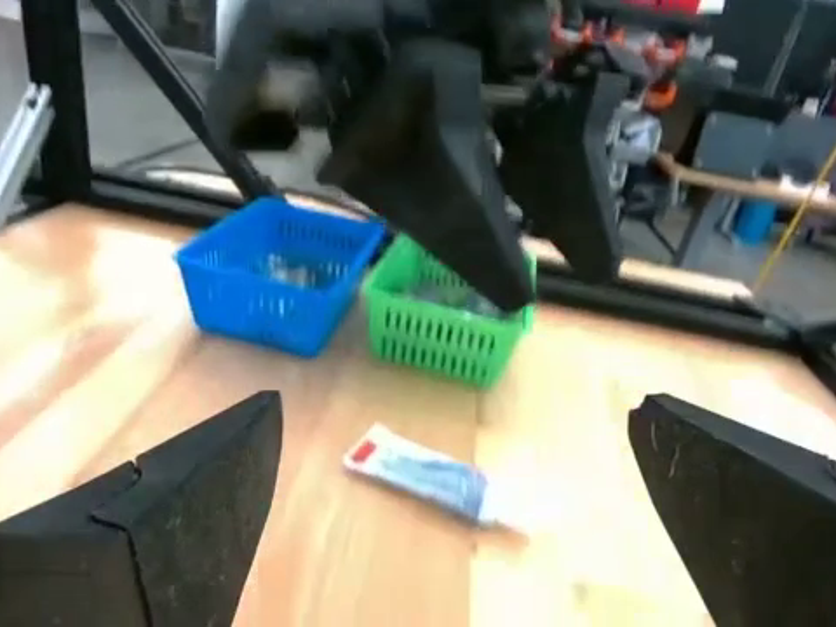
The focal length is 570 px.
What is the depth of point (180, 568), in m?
0.07
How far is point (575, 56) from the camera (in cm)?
21.8
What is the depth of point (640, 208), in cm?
203.0
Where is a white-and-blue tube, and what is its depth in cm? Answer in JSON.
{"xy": [418, 478], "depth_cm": 29.4}
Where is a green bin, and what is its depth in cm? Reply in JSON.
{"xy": [448, 323], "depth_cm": 37.0}
